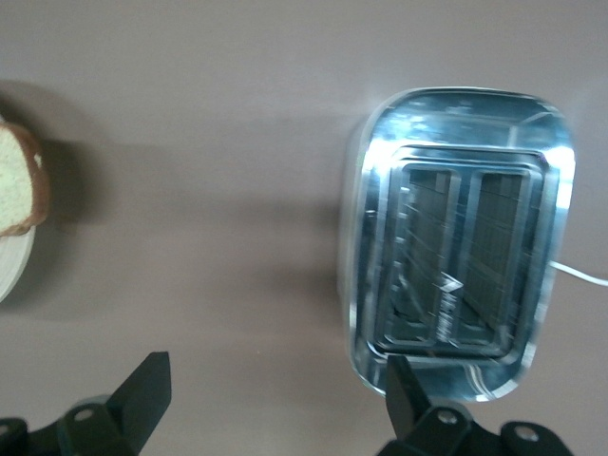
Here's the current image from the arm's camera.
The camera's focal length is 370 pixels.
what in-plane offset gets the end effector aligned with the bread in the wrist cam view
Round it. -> Needs 0.31 metres left and 0.09 metres up to point at the bread.
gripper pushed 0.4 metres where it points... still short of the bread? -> No
